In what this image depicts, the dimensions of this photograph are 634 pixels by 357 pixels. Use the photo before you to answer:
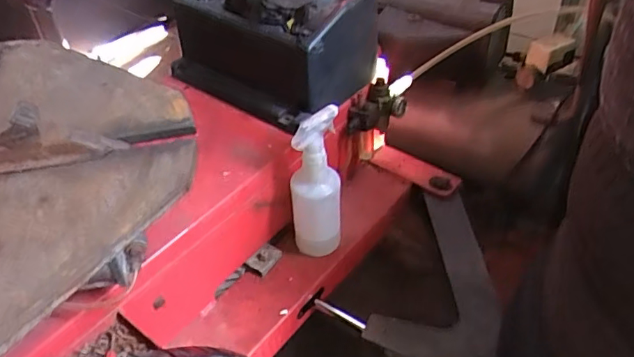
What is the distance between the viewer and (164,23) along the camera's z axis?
2.344 meters

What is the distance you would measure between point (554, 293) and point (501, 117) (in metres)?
0.549

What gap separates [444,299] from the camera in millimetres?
1508

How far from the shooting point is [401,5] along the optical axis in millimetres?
1384

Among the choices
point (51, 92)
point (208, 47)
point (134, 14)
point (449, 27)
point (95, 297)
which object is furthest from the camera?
point (134, 14)

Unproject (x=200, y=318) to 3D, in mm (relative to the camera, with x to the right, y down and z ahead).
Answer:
(-200, 241, 925)

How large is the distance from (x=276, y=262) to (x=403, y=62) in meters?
0.668

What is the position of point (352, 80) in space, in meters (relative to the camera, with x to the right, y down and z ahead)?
(0.073, -0.198, 1.091)

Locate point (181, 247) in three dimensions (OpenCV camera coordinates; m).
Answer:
(-0.209, 0.107, 0.829)

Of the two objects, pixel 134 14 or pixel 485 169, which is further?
pixel 134 14

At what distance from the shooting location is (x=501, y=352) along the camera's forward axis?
3.746 ft

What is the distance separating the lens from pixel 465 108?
4.752 feet

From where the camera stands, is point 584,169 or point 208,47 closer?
point 584,169

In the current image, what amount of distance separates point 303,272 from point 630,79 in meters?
0.611

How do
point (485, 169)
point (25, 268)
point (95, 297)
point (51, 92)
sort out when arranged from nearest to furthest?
point (25, 268) → point (95, 297) → point (51, 92) → point (485, 169)

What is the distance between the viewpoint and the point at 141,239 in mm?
686

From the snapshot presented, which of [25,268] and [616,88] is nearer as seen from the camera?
[25,268]

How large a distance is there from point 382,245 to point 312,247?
40.0 cm

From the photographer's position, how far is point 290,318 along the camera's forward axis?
3.150 ft

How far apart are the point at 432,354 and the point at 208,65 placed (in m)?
0.695

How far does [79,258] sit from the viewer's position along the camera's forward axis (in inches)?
21.91

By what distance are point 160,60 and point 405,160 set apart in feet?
4.844

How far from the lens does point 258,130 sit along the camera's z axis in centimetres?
99.2
